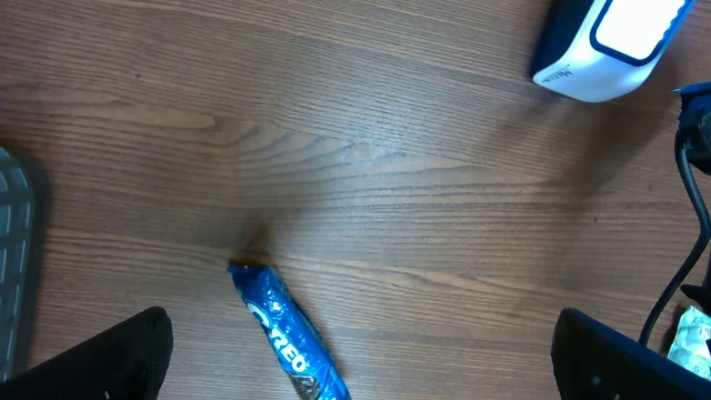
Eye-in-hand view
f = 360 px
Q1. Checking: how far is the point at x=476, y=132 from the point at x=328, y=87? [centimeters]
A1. 16.1

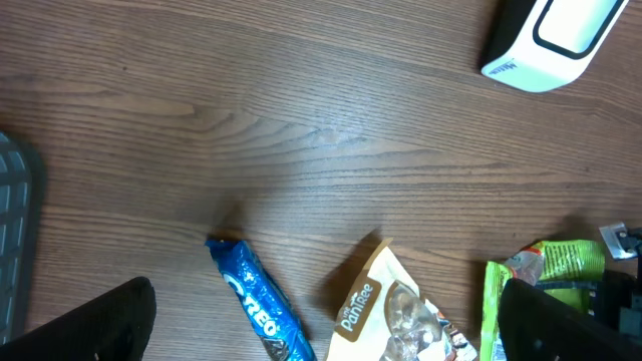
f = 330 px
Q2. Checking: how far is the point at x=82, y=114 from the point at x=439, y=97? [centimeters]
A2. 38.0

